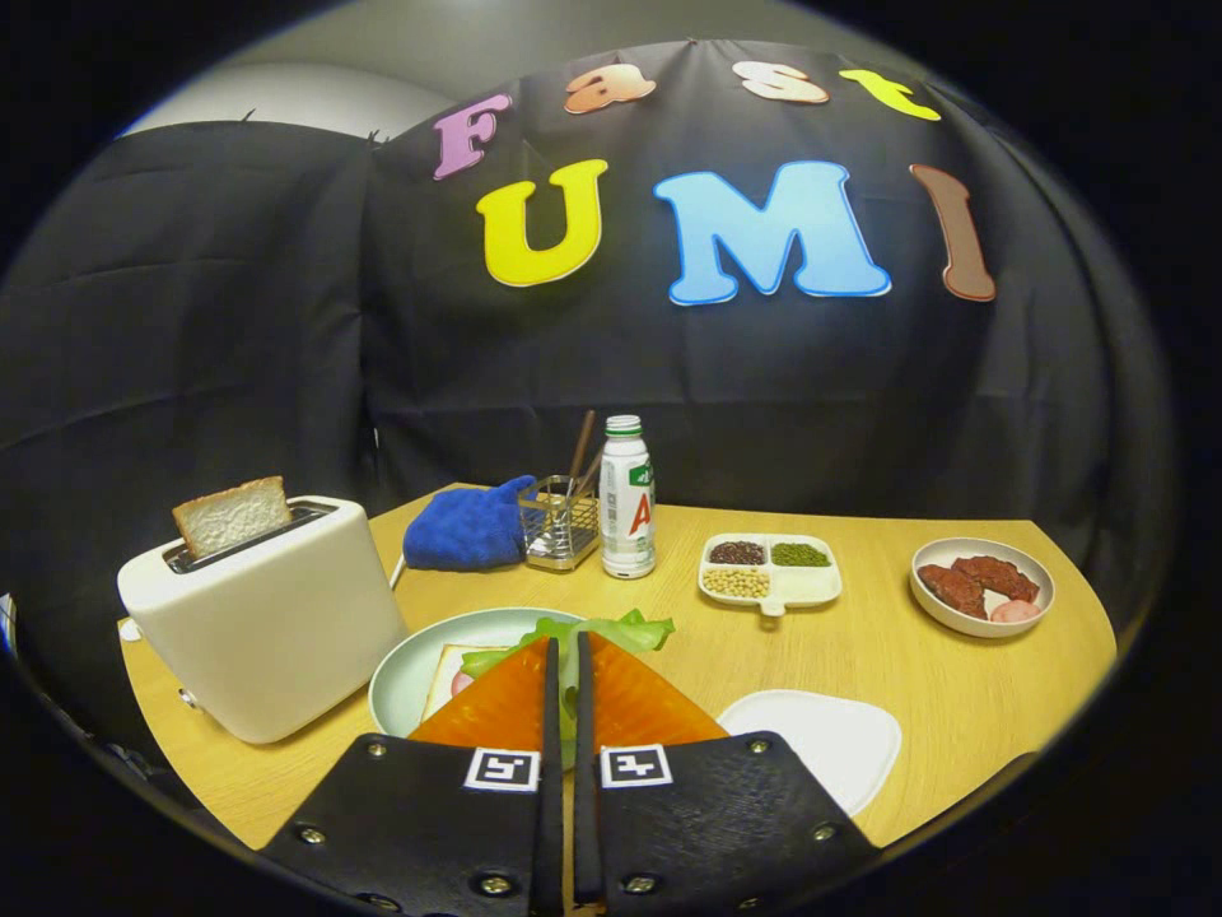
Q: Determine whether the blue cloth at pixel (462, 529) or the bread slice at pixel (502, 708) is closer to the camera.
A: the bread slice
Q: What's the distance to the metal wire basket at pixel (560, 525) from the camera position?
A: 0.499 m
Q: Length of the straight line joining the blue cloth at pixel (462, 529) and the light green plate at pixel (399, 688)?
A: 0.270 m
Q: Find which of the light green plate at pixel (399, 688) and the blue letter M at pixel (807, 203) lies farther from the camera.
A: the blue letter M
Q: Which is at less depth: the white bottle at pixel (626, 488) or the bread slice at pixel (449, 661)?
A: the bread slice
